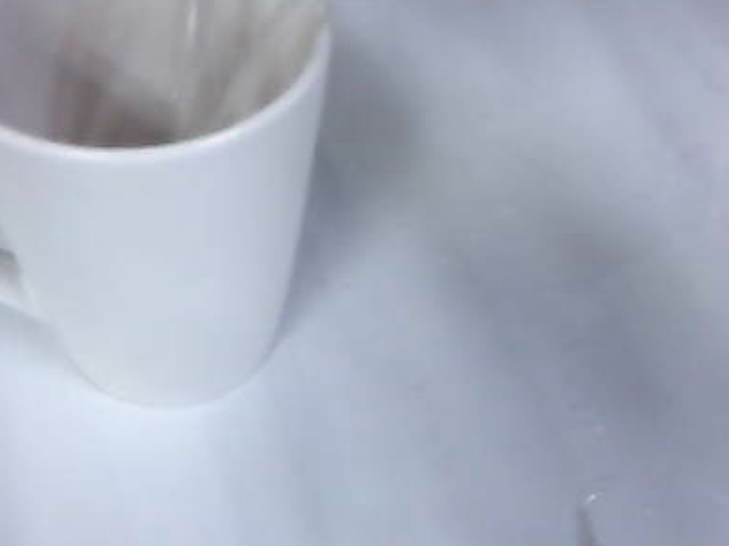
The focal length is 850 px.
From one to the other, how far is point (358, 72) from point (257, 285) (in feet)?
0.52

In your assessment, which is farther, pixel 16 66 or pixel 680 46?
pixel 680 46

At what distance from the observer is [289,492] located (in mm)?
248

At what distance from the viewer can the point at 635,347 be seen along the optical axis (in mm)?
287

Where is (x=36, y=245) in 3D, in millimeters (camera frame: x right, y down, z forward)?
(-73, -6, 188)

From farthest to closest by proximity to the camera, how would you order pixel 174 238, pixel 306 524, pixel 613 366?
1. pixel 613 366
2. pixel 306 524
3. pixel 174 238

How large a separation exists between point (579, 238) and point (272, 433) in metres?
0.13

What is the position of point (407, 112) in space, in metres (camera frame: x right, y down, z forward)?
(0.017, -0.064, 0.337)

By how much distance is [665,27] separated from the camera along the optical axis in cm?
38.0

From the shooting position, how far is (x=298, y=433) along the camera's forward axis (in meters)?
0.26

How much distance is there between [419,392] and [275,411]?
0.04 metres

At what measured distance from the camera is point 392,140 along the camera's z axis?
1.075 feet

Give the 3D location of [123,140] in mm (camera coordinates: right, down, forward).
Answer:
(-70, -39, 245)

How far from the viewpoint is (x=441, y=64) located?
0.35 meters

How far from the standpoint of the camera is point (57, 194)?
16.5 cm

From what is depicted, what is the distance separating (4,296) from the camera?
0.773ft

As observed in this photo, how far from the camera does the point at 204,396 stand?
25.5 centimetres

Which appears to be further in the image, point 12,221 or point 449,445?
point 449,445

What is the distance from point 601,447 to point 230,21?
166mm

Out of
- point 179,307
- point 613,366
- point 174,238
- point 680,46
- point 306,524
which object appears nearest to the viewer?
point 174,238

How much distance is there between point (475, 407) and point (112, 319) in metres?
0.12

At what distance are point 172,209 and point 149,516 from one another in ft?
0.36
